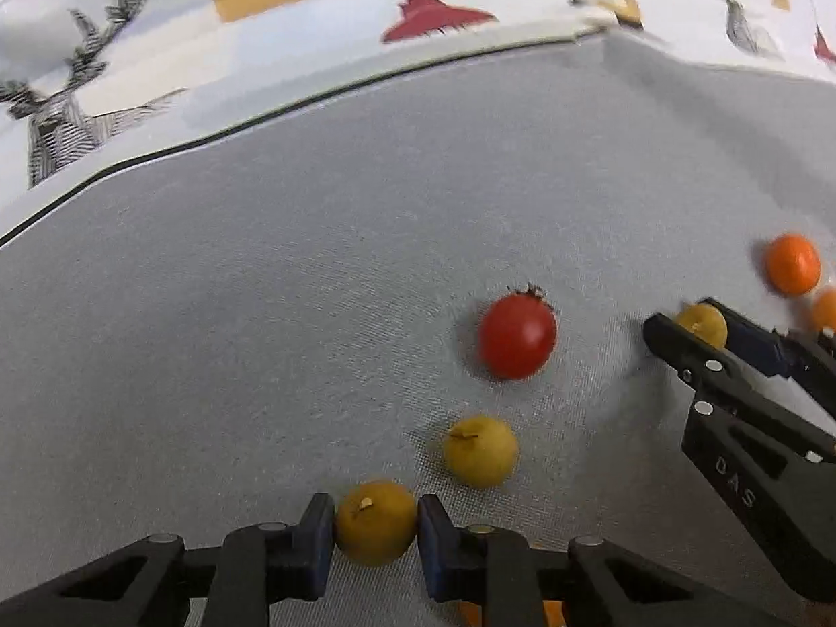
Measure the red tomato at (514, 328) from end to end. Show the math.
Actual span: about 3.0 cm
Opposite edges: (500, 299), (535, 371)
Span in the image = sqrt((535 - 500)^2 + (371 - 299)^2) = 80 px
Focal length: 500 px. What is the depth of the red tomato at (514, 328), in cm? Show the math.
Depth = focal length * actual span / span in the image = 500 * 3.0 / 80 = 18.8 cm
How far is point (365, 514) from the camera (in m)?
0.132
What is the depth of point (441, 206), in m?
0.213
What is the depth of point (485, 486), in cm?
16.8
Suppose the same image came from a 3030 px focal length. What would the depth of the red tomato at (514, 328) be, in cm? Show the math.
Depth = focal length * actual span / span in the image = 3030 * 3.0 / 80 = 113.6 cm
